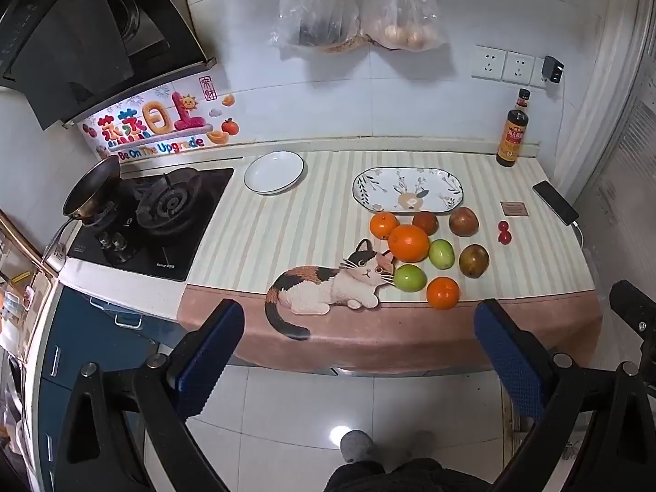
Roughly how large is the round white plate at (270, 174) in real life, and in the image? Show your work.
Physical span ≈ 17.5 cm
Opposite edges: (246, 186), (302, 158)
Span in pixels = √((302 - 246)² + (186 - 158)²) = 63 px
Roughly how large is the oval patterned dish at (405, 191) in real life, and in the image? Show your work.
Physical span ≈ 27.5 cm
Opposite edges: (352, 190), (462, 190)
Span in pixels = 462 - 352 = 110 px
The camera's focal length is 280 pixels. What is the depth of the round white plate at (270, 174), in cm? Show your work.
Distance = focal length × physical span / span in pixels = 280 × 17.5 / 63 = 77.8 cm
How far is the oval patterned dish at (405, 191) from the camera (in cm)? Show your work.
Distance = focal length × physical span / span in pixels = 280 × 27.5 / 110 = 70.0 cm
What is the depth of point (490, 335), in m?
0.097
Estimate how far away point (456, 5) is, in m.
0.475
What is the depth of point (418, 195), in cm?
68.4
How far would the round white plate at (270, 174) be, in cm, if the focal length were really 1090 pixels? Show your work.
Distance = focal length × physical span / span in pixels = 1090 × 17.5 / 63 = 302.8 cm
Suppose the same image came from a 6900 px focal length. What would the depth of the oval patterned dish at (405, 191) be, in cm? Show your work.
Distance = focal length × physical span / span in pixels = 6900 × 27.5 / 110 = 1725.0 cm
